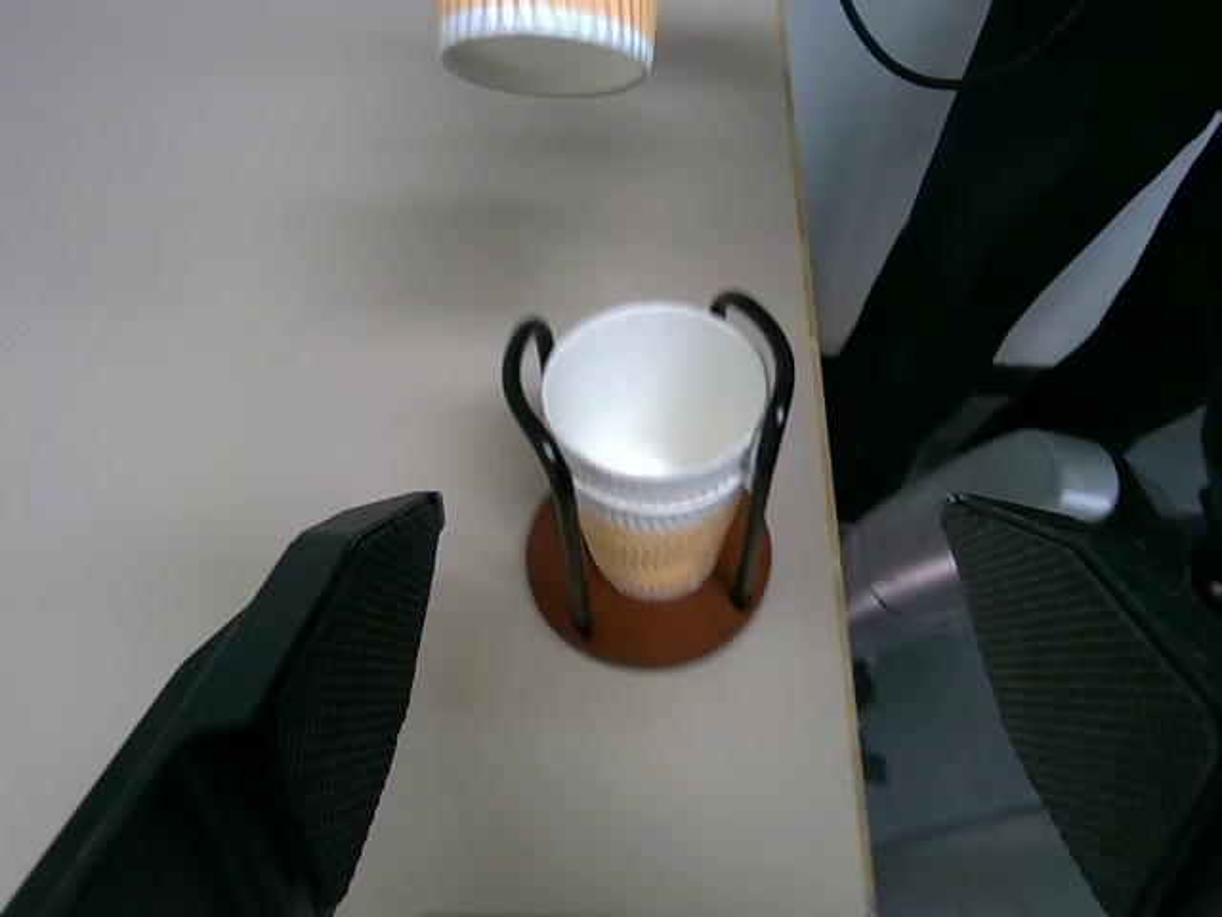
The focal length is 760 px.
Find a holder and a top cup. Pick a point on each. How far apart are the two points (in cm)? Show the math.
Holder: at (608, 625), depth ≈ 30.5 cm
Top cup: at (655, 386), depth ≈ 24.8 cm
Gap in the image plane ≈ 9.2 cm
Depth gap = 30.5 − 24.8 = 5.7 cm
Distance = √(gap in the image plane² + depth gap²) = √(9.2² + 5.7²) = 10.8 cm
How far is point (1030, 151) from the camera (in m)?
0.572
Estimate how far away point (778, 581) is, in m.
0.319
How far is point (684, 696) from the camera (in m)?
0.295
